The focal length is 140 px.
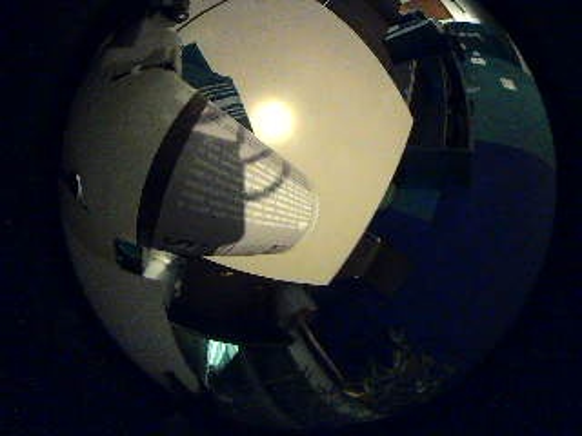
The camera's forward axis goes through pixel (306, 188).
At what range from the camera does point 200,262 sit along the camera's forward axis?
0.932 meters

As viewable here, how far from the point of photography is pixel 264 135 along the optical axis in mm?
271

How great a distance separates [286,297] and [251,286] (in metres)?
0.391

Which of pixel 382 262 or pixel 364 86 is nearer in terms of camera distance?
pixel 364 86

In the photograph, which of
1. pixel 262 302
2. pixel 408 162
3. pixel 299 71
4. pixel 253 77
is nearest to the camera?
pixel 253 77

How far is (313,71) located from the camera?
0.949ft

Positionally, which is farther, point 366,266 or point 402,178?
point 402,178

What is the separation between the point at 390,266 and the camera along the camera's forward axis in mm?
1066

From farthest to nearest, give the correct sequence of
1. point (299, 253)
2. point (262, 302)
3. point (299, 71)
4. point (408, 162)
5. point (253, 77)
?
point (262, 302)
point (408, 162)
point (299, 253)
point (299, 71)
point (253, 77)

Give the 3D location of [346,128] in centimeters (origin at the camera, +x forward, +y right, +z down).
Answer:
(36.0, 10.7, -15.5)

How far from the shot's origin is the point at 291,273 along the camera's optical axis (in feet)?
1.177

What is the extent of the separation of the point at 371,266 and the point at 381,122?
135.3 cm

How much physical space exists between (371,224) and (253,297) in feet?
5.349

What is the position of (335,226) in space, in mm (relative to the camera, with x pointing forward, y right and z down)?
(400, 83, 128)

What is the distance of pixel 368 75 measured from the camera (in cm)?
37.1

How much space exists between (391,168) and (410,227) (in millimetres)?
1073

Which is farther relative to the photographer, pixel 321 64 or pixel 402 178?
pixel 402 178

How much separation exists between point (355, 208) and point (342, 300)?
170.5 centimetres

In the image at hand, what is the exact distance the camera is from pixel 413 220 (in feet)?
3.722

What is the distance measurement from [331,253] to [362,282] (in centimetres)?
143.4

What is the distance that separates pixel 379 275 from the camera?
111.0 cm

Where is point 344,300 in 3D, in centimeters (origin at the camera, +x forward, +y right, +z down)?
(134.8, 45.7, 146.3)

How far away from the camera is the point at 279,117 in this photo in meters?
0.277
